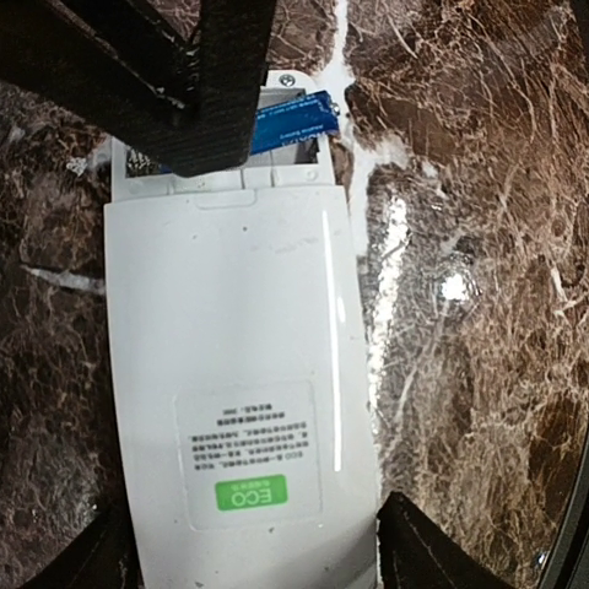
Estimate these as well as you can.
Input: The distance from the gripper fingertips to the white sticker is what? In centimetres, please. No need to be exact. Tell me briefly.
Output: Estimated at 3cm.
